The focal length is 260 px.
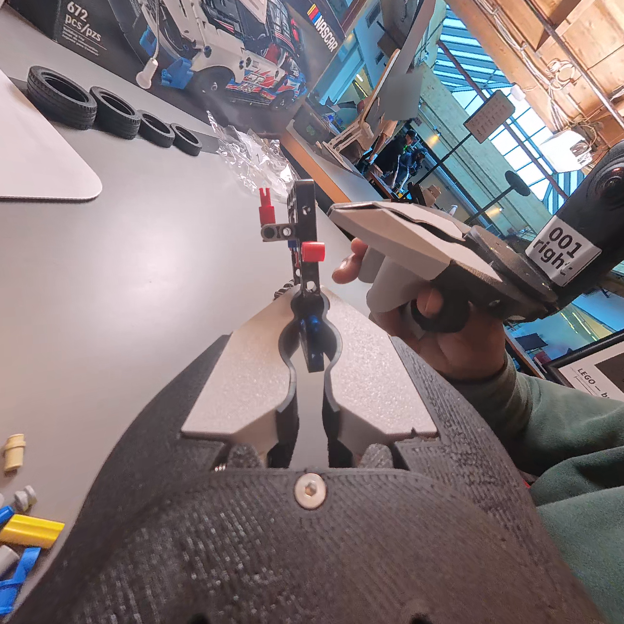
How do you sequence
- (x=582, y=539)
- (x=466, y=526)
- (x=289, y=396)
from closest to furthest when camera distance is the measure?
(x=466, y=526)
(x=289, y=396)
(x=582, y=539)

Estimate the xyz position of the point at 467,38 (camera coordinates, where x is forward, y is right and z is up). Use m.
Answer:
(4.317, 2.559, 4.504)

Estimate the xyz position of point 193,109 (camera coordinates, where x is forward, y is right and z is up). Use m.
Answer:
(0.442, -0.199, 0.342)

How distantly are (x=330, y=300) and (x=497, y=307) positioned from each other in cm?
9.8

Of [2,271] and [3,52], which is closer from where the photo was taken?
[2,271]

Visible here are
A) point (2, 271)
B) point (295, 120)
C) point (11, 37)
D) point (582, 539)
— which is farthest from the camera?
point (295, 120)

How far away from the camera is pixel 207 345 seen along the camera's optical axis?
195mm

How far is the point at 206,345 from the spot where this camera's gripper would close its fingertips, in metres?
0.098

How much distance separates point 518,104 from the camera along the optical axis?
4270 mm

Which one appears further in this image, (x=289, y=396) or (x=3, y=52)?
(x=3, y=52)

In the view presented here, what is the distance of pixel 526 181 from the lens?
4897 millimetres

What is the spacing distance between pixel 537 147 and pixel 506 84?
115.2cm

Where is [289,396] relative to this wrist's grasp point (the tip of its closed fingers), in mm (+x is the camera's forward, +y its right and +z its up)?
(-79, -6, -38)

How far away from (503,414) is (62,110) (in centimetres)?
51.7

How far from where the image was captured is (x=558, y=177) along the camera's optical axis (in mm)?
4622

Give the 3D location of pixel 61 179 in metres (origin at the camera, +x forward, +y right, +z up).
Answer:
(0.192, -0.184, 0.097)

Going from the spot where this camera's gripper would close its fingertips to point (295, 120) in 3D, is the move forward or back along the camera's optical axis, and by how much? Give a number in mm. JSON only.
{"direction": "forward", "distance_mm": 586}

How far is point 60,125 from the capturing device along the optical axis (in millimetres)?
228

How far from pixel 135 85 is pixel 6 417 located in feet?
1.538

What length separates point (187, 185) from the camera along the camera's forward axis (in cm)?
30.9

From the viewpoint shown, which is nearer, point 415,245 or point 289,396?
point 289,396

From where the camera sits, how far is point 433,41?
4.764 metres

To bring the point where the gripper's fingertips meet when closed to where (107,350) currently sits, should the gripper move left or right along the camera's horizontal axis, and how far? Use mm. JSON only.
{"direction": "left", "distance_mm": 116}

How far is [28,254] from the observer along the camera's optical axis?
5.91 inches

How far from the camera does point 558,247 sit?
6.82 inches

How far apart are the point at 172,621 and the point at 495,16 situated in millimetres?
5739

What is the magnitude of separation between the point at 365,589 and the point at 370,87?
6.517m
